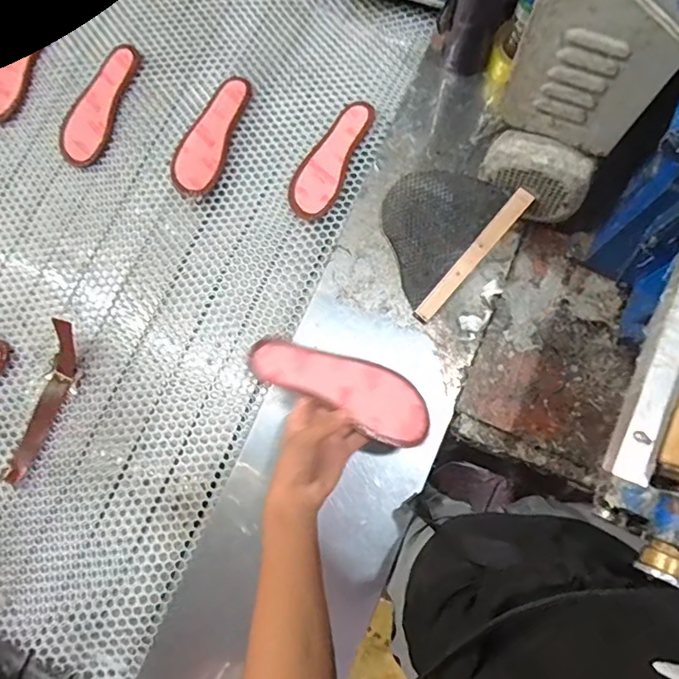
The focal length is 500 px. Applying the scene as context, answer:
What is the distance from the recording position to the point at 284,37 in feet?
2.934

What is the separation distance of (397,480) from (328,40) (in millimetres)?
760

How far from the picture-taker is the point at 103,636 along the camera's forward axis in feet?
2.233

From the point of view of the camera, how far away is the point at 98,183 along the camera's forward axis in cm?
82.6

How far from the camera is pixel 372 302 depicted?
0.741 metres

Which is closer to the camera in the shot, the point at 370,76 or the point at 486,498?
the point at 370,76

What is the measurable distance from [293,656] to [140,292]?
577 millimetres

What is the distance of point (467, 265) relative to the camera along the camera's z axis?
72.9 centimetres

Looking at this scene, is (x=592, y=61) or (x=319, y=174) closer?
(x=592, y=61)

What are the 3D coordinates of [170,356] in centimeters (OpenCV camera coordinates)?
(-25.9, 2.6, 77.6)

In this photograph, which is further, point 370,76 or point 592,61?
point 370,76

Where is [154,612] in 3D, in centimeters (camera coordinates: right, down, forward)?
(-25.4, 37.3, 68.8)

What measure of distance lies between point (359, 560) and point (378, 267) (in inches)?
16.16

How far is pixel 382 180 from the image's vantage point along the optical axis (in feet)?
2.562

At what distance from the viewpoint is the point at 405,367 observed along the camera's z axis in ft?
2.368

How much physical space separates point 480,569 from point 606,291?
1.468 ft

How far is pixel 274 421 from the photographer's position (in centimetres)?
70.2

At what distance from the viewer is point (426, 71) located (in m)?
0.816

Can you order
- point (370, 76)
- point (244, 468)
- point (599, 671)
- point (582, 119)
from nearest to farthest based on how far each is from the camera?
point (599, 671), point (582, 119), point (244, 468), point (370, 76)

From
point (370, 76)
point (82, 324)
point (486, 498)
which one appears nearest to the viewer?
point (82, 324)

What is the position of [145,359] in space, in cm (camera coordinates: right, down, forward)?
(-30.0, 3.0, 77.9)

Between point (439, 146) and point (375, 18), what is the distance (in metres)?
0.303

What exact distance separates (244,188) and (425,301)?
1.153ft
